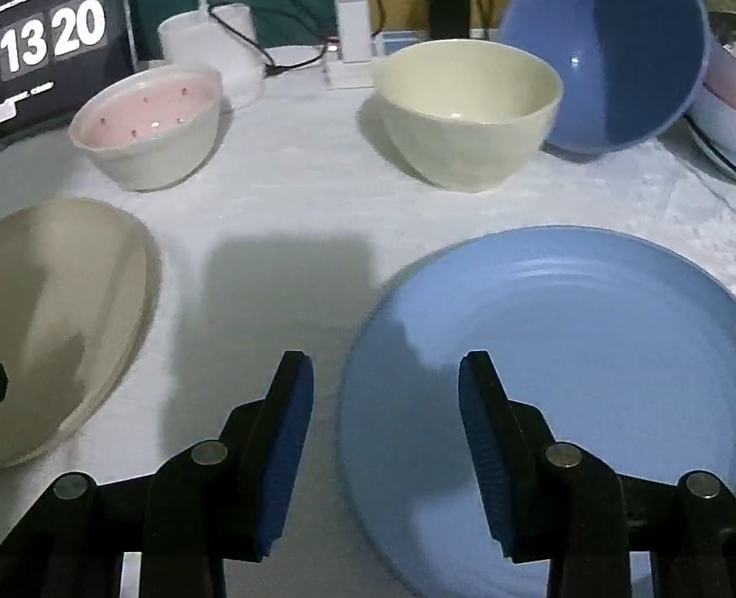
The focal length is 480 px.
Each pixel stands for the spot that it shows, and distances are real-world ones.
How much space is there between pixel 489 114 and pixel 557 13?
0.371 feet

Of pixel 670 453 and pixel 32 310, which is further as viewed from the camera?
pixel 32 310

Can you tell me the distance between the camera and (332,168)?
0.320 meters

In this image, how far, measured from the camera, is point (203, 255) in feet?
0.910

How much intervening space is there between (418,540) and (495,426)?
0.346ft

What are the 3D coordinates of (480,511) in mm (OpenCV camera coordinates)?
(44, 87, 176)

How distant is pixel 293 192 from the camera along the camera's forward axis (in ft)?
1.012

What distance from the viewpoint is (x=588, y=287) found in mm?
229

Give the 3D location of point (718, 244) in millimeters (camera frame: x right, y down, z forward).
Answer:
(226, -28, 247)

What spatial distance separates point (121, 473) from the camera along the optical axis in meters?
0.195

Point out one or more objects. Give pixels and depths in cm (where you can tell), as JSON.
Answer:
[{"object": "cream bowl", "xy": [466, 111]}, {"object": "tablet", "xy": [31, 49], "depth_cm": 34.2}, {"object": "white lamp", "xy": [206, 33], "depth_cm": 36.1}, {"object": "beige plate", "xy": [35, 321], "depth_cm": 24.4}, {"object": "blue plate", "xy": [586, 391], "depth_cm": 20.0}, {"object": "pink-lined bowl", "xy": [147, 126]}]

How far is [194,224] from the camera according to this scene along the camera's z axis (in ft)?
0.967

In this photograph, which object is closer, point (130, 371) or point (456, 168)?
point (130, 371)

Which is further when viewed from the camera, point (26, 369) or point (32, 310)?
point (32, 310)

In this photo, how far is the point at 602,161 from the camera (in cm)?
30.7

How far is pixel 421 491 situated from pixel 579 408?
0.079m

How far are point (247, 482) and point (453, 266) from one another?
0.167m

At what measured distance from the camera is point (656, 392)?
0.629ft
